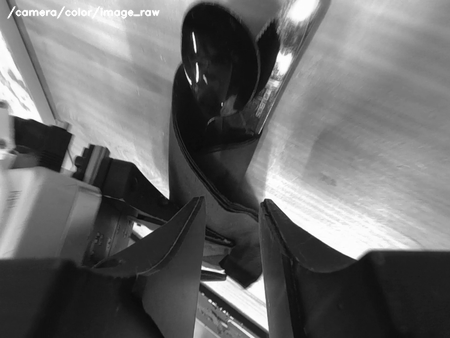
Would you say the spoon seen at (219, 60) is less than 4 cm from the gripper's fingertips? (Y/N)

N

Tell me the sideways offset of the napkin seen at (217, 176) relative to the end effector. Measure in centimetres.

About 0.8 cm to the left.

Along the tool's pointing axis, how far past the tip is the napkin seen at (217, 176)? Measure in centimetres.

That'd be 3.6 cm.

